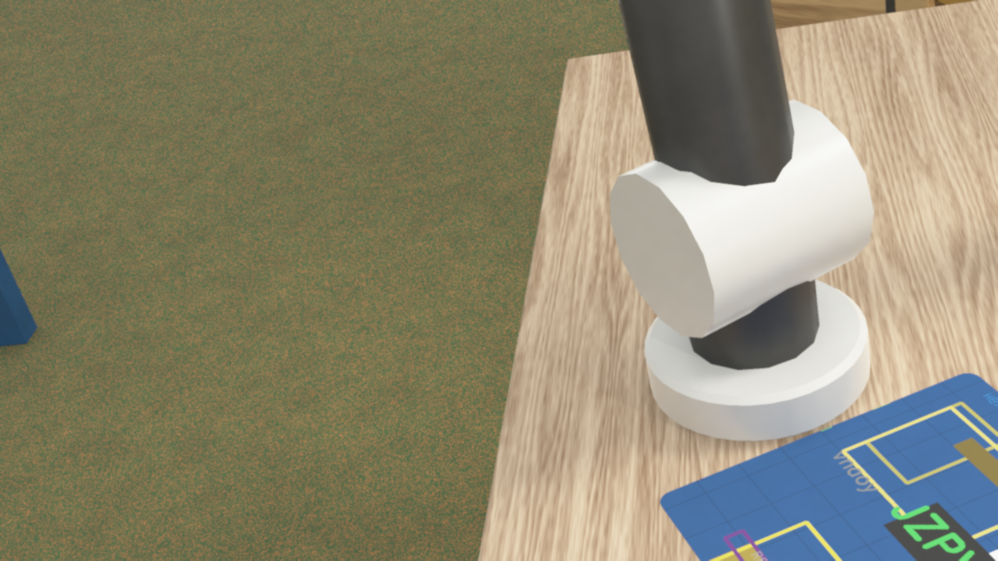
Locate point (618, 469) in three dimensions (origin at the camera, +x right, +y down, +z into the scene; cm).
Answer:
(7.2, 11.4, 81.3)

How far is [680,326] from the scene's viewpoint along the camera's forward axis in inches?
31.36

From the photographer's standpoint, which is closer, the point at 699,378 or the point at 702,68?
the point at 702,68

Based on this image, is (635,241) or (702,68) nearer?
(702,68)

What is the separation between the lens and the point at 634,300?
3.150 ft

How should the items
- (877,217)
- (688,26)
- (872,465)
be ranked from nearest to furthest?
(688,26)
(872,465)
(877,217)

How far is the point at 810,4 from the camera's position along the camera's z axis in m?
1.691

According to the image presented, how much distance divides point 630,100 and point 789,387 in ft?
1.635

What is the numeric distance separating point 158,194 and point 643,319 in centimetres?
200.4

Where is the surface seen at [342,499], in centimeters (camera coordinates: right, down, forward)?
(-21.2, 29.8, 183.5)

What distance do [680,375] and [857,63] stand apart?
500 mm

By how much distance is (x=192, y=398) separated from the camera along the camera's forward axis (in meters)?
2.116

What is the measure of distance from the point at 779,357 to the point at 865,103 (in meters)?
0.406

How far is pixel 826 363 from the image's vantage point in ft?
2.626

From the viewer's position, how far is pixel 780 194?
2.464 feet

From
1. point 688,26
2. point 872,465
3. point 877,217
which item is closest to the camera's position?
point 688,26

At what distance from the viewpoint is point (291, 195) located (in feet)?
8.648

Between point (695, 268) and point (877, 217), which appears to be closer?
point (695, 268)

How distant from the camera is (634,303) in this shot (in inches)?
37.67

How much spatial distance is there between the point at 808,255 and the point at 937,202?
0.872ft

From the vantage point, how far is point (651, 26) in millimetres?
717

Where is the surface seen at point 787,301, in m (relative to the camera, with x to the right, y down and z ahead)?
(0.168, 0.012, 0.788)

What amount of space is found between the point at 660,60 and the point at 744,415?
0.712 ft
